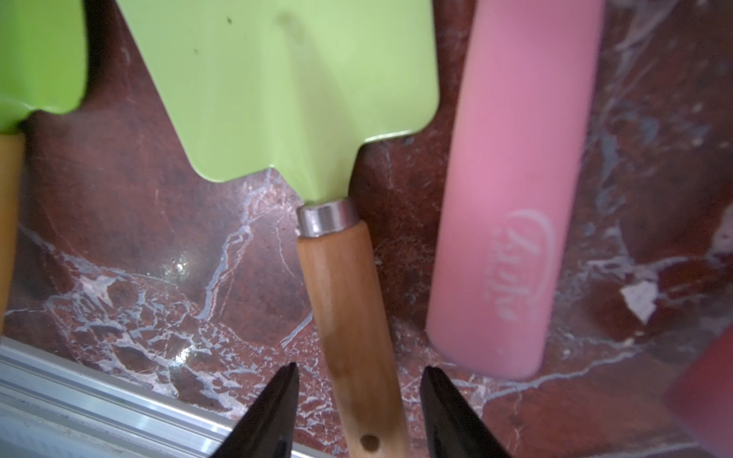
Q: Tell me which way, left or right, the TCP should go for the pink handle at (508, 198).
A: right
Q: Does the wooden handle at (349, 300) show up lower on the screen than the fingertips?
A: no
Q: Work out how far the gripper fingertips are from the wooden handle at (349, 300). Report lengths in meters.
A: 0.038m
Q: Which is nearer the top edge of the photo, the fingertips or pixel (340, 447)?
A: the fingertips
